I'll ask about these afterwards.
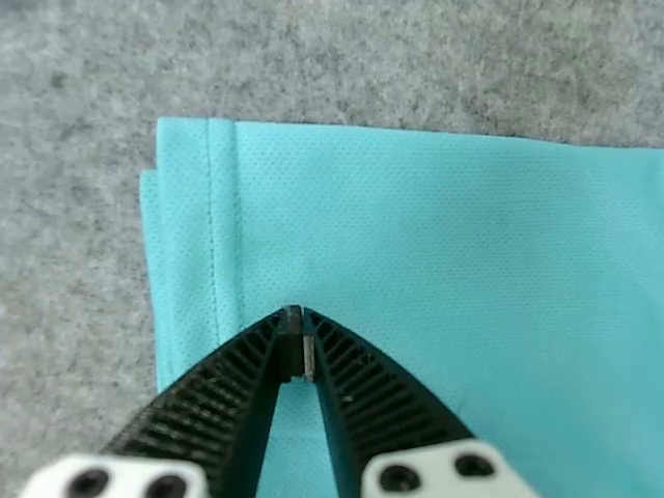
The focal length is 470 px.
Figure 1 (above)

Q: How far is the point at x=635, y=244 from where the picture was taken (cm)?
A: 14.5 centimeters
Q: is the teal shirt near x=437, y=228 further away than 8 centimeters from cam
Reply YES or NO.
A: YES
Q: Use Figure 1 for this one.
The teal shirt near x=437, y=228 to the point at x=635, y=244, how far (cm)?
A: 6.3 centimeters
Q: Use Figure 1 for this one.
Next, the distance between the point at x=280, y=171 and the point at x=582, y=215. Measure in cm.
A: 9.2 centimeters
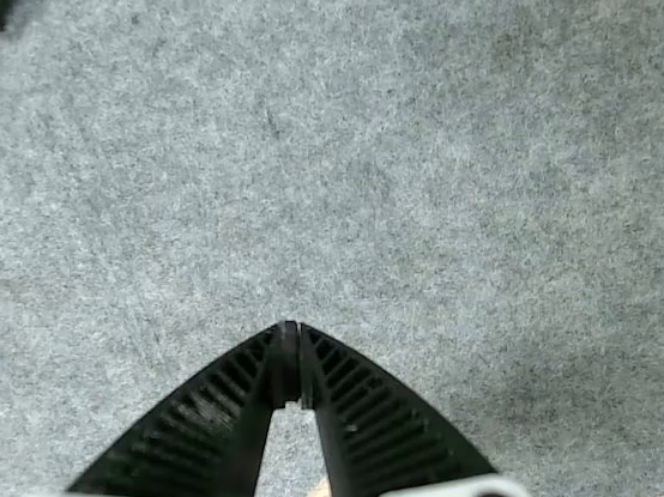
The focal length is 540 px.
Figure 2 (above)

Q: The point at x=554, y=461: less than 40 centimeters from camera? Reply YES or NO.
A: YES
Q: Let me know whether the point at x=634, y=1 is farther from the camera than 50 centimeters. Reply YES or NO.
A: NO
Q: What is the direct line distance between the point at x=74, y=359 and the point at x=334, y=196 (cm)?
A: 14.7 centimeters
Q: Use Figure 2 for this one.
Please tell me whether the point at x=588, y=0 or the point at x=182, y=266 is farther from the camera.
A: the point at x=182, y=266
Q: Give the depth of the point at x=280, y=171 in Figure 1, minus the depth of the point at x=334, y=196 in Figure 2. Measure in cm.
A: -10.3 centimeters
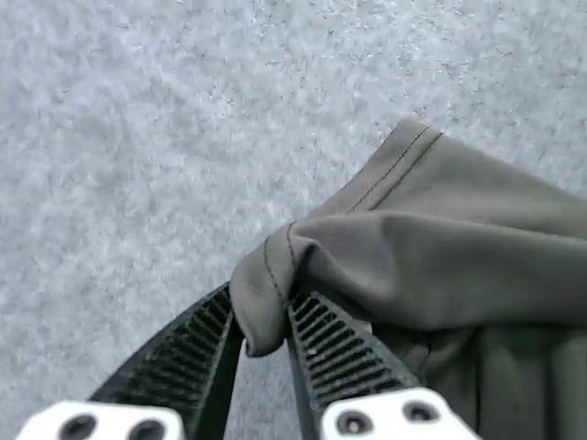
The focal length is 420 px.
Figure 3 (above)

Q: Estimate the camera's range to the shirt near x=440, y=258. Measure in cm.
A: 14.4 centimeters
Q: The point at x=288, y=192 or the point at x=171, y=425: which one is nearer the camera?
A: the point at x=171, y=425
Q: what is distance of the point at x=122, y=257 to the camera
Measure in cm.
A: 18.8 centimeters
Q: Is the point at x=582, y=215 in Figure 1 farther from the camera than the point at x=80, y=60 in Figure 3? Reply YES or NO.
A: NO
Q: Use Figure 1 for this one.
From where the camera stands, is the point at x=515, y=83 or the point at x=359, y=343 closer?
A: the point at x=359, y=343
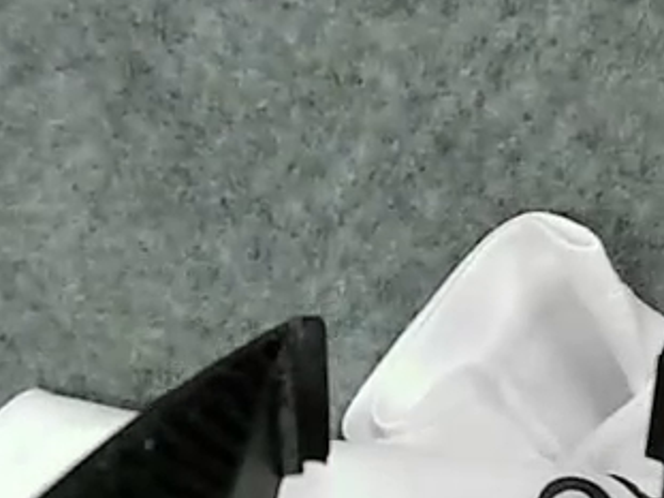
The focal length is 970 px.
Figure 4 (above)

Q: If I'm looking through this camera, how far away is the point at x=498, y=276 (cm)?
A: 17.9 centimeters
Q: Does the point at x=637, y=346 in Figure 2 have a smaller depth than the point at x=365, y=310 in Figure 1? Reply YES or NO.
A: NO
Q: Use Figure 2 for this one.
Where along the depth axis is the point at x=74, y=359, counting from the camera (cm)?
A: 25.8 centimeters
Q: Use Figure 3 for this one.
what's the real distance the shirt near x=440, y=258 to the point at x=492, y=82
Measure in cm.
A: 11.6 centimeters
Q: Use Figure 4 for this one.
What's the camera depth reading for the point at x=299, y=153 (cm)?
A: 17.7 centimeters
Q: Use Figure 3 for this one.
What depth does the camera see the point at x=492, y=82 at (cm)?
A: 21.0 centimeters
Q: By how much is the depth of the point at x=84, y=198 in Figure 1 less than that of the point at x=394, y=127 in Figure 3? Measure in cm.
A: 7.3 centimeters
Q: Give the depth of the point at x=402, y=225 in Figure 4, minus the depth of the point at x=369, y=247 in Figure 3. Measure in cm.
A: 3.5 centimeters
